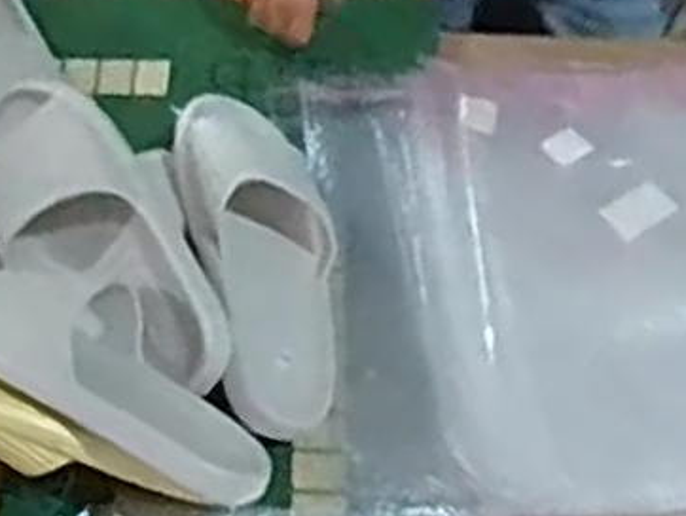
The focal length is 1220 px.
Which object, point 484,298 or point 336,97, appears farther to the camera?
point 336,97

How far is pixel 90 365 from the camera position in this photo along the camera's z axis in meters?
0.733

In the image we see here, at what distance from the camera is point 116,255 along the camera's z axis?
0.825 meters

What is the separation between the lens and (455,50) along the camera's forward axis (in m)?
1.038

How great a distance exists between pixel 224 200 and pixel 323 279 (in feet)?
0.299

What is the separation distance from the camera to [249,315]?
82.7cm

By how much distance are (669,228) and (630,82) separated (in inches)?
5.95

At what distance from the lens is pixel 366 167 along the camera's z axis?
36.99 inches

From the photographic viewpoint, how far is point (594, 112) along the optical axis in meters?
0.995

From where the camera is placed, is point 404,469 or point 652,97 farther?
point 652,97

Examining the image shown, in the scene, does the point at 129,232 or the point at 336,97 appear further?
the point at 336,97

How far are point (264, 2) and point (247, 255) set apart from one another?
0.240m

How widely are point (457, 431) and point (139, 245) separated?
9.81 inches

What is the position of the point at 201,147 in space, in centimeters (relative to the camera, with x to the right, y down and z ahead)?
(-10.0, -7.8, 87.0)

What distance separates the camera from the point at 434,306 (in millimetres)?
875

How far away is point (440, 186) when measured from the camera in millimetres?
927

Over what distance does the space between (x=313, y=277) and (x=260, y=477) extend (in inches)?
6.85

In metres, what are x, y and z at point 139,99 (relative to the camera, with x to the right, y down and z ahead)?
(-0.165, -0.127, 0.989)

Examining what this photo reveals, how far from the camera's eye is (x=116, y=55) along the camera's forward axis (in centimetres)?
101.4

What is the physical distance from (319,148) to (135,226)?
19.9 cm

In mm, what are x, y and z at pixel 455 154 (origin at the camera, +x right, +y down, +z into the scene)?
(84, -77, 945)
